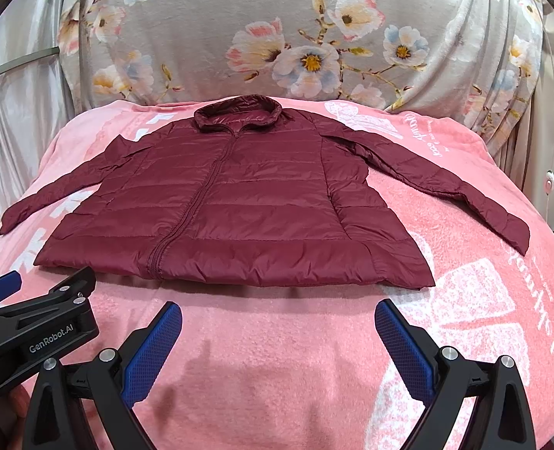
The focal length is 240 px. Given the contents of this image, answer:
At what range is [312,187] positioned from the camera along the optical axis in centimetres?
32.7

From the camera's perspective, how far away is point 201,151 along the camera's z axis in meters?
0.448

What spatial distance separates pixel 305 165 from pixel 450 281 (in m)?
0.276

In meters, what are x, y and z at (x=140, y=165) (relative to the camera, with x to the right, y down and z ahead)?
(-0.274, -0.123, 0.418)

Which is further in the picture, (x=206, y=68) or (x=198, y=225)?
(x=206, y=68)

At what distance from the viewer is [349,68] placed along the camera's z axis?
0.626 meters

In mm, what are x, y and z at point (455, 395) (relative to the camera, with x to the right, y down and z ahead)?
(51, 48, 40)

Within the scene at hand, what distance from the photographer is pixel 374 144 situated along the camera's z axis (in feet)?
1.441

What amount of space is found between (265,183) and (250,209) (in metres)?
0.071

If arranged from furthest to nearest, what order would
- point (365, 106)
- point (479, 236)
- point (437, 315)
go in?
point (365, 106) → point (479, 236) → point (437, 315)

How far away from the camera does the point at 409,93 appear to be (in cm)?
63.4

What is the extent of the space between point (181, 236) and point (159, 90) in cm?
74.1

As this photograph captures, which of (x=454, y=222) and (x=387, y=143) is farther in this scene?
(x=387, y=143)

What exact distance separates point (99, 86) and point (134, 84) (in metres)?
0.162

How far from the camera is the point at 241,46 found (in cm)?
57.1

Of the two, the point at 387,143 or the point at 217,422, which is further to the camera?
the point at 387,143

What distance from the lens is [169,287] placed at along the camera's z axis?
0.722 ft

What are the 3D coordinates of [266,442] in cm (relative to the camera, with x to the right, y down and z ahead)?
(-0.8, 15.2, 11.7)

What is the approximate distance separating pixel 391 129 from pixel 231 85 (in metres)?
0.525

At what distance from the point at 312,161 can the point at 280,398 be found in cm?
34.9

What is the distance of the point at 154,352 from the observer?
0.252ft

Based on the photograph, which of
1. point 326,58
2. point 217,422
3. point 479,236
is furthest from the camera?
point 326,58

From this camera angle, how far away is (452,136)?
1.992ft
